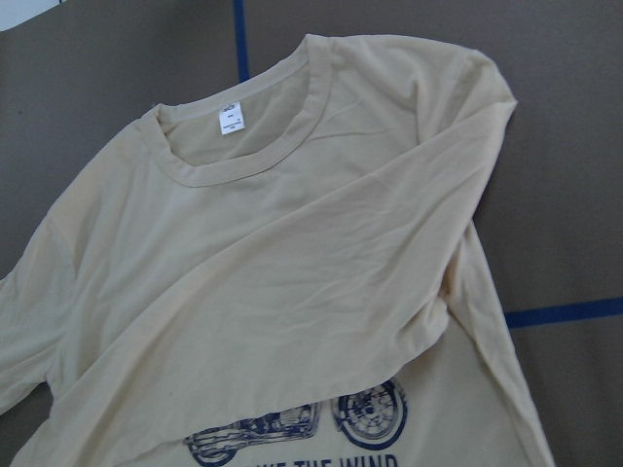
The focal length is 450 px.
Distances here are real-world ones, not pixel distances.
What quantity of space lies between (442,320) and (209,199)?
21.4 centimetres

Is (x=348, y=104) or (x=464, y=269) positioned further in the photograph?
(x=348, y=104)

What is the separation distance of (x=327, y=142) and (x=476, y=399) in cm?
20.7

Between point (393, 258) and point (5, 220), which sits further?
point (5, 220)

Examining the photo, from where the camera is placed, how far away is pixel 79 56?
475 mm

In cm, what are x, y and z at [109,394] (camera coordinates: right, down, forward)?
(-16.5, 13.2, 36.4)

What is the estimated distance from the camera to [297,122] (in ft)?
1.19

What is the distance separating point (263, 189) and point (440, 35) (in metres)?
0.18

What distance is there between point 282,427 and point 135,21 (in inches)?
16.03

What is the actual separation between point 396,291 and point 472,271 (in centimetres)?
4.8

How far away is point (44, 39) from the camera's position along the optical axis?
1.647 ft

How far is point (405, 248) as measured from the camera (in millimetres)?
291

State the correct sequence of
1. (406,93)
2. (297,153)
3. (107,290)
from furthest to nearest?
(107,290) → (297,153) → (406,93)

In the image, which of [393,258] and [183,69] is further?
[183,69]

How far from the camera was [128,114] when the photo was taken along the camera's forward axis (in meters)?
0.43

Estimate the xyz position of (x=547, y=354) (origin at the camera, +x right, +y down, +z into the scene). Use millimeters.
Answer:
(141, 74, 270)

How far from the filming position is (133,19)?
45.5 cm

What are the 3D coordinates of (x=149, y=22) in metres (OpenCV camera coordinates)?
(-0.162, -0.208, 0.446)

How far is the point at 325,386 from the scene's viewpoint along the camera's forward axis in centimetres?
30.7

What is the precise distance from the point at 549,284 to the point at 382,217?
11.3 centimetres

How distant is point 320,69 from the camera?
363 millimetres

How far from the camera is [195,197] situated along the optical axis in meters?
0.39

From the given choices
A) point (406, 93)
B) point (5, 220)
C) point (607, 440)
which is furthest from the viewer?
point (5, 220)
